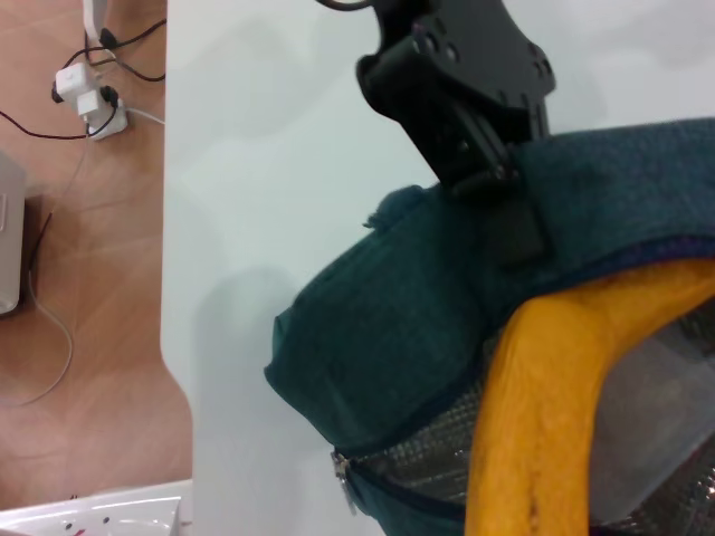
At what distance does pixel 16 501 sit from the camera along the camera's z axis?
1.33 m

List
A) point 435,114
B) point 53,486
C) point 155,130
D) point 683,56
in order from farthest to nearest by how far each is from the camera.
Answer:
point 155,130 → point 53,486 → point 683,56 → point 435,114

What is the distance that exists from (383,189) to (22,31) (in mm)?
1754

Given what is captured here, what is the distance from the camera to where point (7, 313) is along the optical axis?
1.51m

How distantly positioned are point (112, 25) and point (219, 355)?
159.9 centimetres

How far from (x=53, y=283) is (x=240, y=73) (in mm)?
1128

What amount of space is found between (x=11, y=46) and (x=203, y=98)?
5.210ft

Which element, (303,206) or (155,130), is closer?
(303,206)

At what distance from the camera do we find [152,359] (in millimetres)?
1384

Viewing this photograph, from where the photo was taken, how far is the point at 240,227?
0.51 m

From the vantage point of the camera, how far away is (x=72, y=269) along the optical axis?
4.980 feet

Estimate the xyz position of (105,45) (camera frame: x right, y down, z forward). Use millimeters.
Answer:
(-657, -571, 1731)

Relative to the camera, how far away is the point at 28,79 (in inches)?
70.21

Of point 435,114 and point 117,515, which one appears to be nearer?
point 435,114

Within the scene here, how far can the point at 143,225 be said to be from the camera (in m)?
1.53

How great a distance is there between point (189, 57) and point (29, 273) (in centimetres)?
114.0

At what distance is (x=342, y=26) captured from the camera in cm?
56.8

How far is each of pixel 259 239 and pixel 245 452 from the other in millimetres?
157

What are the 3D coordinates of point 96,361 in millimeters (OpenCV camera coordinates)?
(-555, 188, 1410)

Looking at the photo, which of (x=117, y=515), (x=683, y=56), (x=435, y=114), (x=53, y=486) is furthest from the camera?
(x=53, y=486)

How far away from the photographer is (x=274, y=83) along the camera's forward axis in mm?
560

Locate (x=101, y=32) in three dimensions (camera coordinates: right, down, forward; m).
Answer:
(-0.662, -0.596, 1.715)

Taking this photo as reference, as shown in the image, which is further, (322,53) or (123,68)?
(123,68)
